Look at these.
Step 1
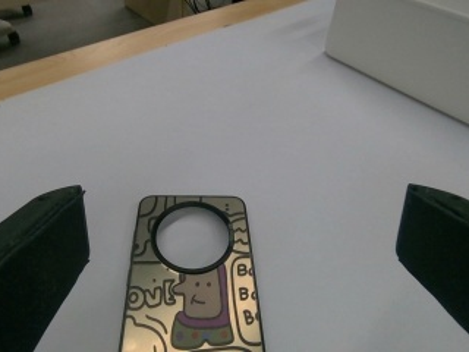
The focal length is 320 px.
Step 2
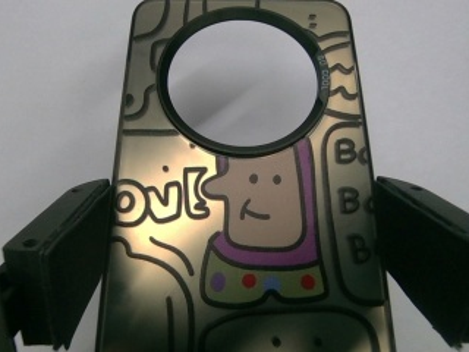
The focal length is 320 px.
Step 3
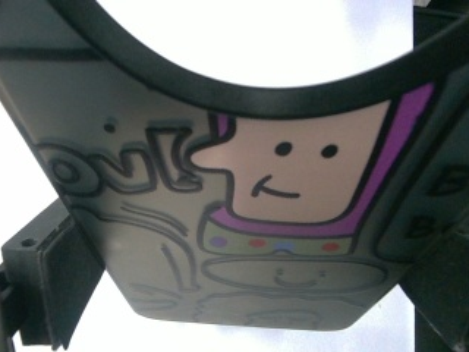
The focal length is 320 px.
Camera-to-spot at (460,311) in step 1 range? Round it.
roughly 7 cm

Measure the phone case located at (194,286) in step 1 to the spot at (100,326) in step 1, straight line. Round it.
roughly 6 cm

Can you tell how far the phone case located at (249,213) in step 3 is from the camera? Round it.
roughly 6 cm

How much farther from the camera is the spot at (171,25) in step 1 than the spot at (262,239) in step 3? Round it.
43 cm

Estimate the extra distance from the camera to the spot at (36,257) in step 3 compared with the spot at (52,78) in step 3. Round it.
roughly 2 cm

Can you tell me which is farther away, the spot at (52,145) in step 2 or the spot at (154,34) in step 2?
the spot at (52,145) in step 2

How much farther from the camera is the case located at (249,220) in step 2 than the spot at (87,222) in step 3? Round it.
2 cm

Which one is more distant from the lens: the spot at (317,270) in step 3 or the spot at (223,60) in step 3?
the spot at (223,60) in step 3

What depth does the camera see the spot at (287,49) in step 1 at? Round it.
roughly 44 cm

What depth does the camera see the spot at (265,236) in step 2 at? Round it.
roughly 8 cm

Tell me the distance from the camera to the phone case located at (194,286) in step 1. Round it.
roughly 19 cm

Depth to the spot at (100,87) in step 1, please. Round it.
roughly 34 cm

